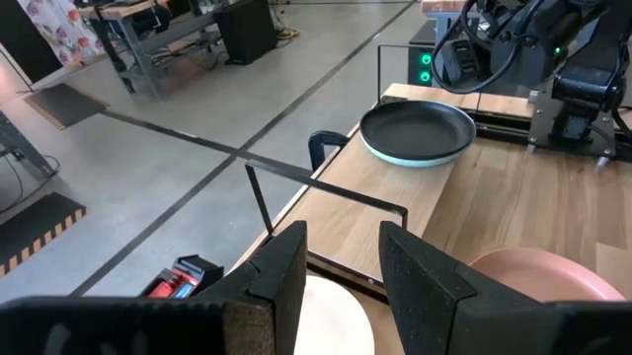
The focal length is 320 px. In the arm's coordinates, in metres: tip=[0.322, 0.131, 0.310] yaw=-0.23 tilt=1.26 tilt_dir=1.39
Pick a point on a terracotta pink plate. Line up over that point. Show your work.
Terracotta pink plate: pixel (549, 277)
Spot straight below the gripper: below the image
Error right in the image ≈ 0.246 m
Error up in the image ≈ 0.175 m
Image right, in the arm's axes = (cos(yaw), sin(yaw)) = (cos(-0.23), sin(-0.23)) = (0.974, -0.228)
Image up, in the arm's axes = (-sin(yaw), cos(yaw)) = (0.228, 0.974)
Move = error right × image right + error up × image up = 0.246 × (0.974, -0.228) + 0.175 × (0.228, 0.974) = (0.280, 0.114) m
New position = tip + move = (0.322, 0.131) + (0.280, 0.114) = (0.602, 0.245) m
Length of the move = √(0.280² + 0.114²) = 0.302 m
Lined up before moving (within 0.02 m)? 0.302 ≥ 0.02, so no
